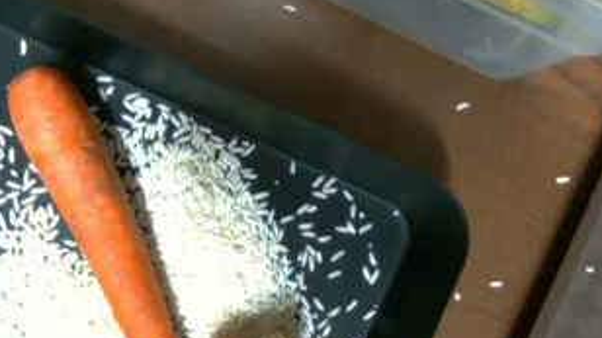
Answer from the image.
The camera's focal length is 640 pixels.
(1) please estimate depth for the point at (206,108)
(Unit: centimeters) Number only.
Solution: 27
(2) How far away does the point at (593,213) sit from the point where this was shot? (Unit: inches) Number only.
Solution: 12
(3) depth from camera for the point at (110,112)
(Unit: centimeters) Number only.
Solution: 26
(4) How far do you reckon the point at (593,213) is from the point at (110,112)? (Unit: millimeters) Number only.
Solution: 220
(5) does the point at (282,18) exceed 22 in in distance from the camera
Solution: No
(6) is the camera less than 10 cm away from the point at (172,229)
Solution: No
